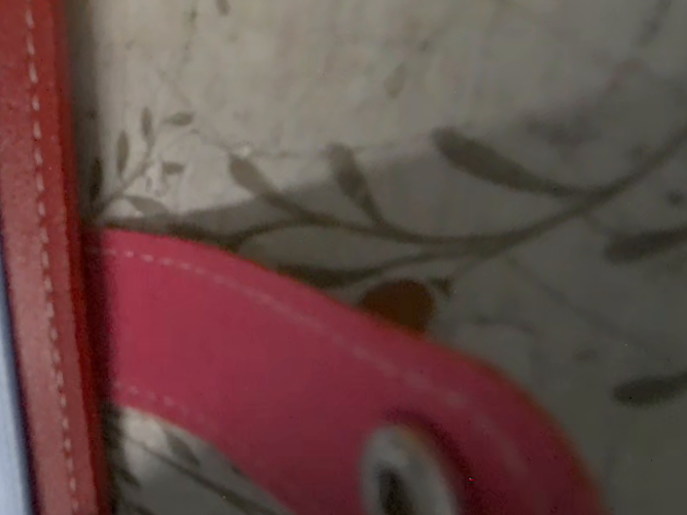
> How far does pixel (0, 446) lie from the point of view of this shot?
82 millimetres
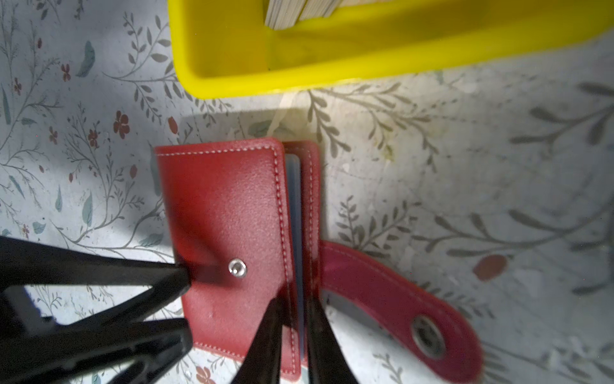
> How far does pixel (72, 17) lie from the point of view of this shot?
143 millimetres
